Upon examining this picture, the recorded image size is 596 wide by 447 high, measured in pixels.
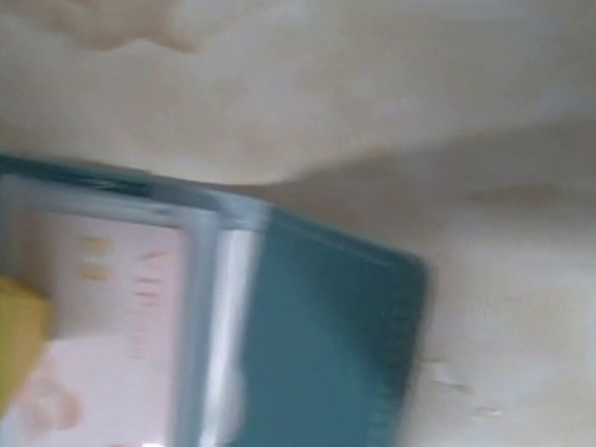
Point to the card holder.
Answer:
(325, 399)

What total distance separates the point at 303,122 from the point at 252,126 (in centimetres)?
1.4

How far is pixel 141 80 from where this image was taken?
0.19 m

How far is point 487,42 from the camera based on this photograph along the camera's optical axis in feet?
0.54

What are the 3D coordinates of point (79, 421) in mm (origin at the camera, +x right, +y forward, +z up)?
(-64, 191, -58)

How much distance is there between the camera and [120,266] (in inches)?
7.19

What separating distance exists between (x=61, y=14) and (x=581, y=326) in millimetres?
159

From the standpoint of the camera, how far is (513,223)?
0.17 meters

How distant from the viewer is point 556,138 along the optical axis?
163mm

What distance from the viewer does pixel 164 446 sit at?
0.18 metres

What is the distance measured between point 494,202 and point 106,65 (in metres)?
0.11

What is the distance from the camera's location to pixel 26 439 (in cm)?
19.8

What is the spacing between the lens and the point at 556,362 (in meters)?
0.17

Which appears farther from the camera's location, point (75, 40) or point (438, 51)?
point (75, 40)

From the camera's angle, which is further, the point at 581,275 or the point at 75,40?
the point at 75,40

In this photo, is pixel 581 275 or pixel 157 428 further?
pixel 157 428

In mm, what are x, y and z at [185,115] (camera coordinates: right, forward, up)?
(-31, 186, 29)

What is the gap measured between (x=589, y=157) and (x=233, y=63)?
88mm
